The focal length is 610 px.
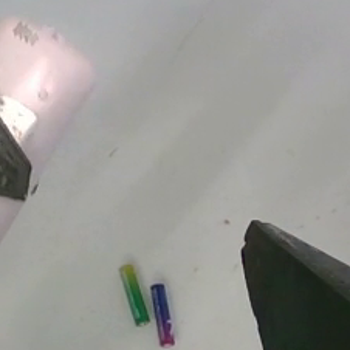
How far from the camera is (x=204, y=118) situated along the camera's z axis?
51.9 cm

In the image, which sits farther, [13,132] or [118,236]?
[118,236]

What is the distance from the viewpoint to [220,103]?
20.79 inches

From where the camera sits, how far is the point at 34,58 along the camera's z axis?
0.687 feet

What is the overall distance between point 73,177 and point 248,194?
13.7 cm

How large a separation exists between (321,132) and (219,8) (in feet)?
0.510

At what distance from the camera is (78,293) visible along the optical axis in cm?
42.8

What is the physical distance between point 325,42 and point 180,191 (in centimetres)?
21.0

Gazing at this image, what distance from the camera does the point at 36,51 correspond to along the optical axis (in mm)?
210

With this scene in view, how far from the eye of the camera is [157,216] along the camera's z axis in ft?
1.533

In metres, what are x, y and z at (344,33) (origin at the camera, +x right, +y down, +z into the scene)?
(0.152, -0.130, 0.585)

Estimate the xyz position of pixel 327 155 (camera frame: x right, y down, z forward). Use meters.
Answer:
(0.120, -0.016, 0.515)

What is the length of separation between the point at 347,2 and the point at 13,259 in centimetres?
39.8

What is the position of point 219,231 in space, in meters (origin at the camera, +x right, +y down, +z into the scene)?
(0.031, 0.042, 0.468)

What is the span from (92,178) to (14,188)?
0.273 meters

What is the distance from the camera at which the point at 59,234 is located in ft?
1.472

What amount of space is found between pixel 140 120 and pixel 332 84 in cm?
17.3

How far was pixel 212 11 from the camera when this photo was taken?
22.83 inches

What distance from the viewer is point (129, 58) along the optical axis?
540mm
